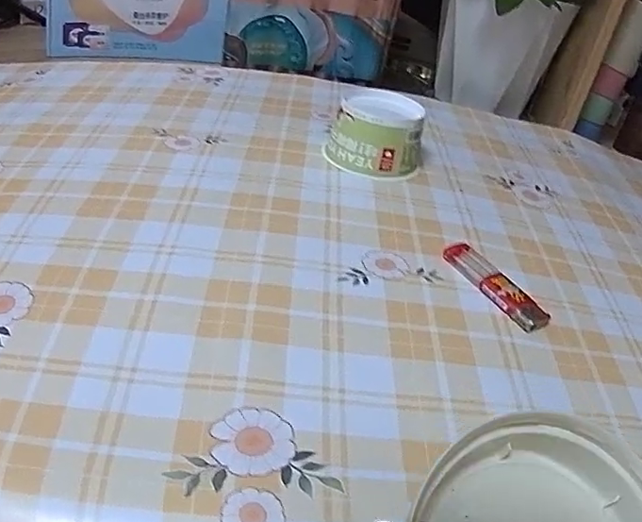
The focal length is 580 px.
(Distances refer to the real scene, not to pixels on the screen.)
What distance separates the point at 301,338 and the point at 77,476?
14.0 centimetres

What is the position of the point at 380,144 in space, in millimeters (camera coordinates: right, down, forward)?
(46, -95, 466)

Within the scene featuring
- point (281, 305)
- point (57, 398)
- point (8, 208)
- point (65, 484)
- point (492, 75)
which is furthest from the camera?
point (492, 75)

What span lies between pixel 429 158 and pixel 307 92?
0.172 m

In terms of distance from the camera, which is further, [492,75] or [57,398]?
[492,75]

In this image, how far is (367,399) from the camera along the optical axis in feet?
0.933

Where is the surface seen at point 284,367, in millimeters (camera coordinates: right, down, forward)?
(-19, 54, 294)

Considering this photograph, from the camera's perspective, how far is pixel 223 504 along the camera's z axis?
0.224 m

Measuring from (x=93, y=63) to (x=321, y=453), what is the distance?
585 millimetres

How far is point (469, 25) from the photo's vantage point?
669mm

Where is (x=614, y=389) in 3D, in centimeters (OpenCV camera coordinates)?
(18.1, 7.4, 32.0)

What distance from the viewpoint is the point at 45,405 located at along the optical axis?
0.824 feet

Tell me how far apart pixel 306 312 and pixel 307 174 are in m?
0.170

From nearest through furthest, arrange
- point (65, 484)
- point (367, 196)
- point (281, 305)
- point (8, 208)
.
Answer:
1. point (65, 484)
2. point (281, 305)
3. point (8, 208)
4. point (367, 196)

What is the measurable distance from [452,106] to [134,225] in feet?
1.465

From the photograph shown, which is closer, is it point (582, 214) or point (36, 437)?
point (36, 437)

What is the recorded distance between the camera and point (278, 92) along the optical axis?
614 millimetres

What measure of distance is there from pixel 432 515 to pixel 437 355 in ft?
0.618

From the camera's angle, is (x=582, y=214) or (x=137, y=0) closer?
(x=582, y=214)

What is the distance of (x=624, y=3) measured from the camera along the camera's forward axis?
23.25 inches

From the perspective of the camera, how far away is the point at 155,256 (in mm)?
353

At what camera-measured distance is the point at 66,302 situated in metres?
0.310

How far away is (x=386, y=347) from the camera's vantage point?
0.316 metres
